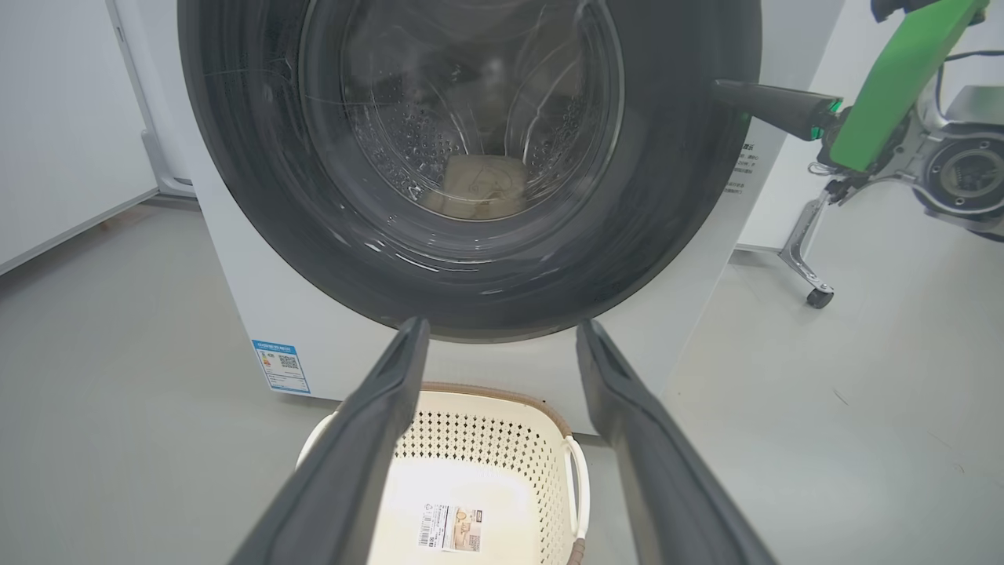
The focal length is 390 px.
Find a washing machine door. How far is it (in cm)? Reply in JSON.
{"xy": [666, 196], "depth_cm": 33.5}
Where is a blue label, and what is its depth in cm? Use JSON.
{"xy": [281, 365], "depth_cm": 56.9}
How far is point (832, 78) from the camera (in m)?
0.860
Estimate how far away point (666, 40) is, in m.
0.284
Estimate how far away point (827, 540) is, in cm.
49.9
